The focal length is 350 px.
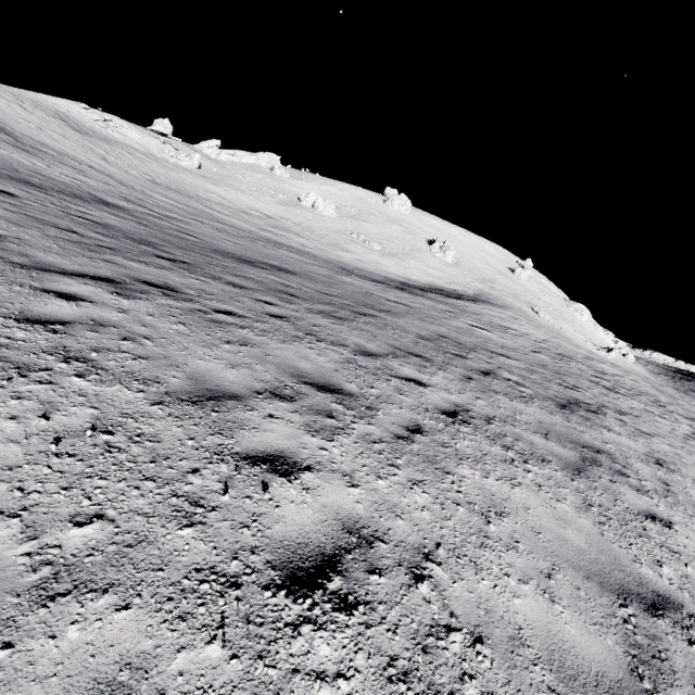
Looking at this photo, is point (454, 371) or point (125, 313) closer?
point (125, 313)

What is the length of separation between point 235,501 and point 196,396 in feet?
4.69

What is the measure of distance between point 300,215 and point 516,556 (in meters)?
56.4

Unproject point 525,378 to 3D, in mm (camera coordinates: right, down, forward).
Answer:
(5513, 961, 10789)

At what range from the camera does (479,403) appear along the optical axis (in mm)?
7031

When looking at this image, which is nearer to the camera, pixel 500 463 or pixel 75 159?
pixel 500 463

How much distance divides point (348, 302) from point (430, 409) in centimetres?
744

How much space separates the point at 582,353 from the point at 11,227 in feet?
96.7

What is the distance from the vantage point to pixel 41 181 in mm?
13977

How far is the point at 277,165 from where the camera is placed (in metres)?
74.5

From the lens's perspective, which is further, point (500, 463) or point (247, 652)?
point (500, 463)

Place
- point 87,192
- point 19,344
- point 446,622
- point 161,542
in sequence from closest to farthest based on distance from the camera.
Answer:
point 161,542
point 446,622
point 19,344
point 87,192

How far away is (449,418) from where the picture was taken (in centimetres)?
574

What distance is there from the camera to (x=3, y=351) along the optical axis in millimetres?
3297

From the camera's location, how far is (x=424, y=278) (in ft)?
166

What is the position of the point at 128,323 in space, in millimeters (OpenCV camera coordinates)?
(-3003, -335, 4770)

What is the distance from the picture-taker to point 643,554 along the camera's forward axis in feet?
13.6

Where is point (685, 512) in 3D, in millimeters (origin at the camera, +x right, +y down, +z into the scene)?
(5742, 2793, 5898)

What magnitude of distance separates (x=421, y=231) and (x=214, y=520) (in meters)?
79.8

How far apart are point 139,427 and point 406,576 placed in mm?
2514

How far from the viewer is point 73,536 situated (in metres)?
2.04

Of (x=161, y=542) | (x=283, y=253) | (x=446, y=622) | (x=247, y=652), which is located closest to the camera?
(x=247, y=652)

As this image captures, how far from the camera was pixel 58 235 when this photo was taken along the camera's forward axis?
779 centimetres
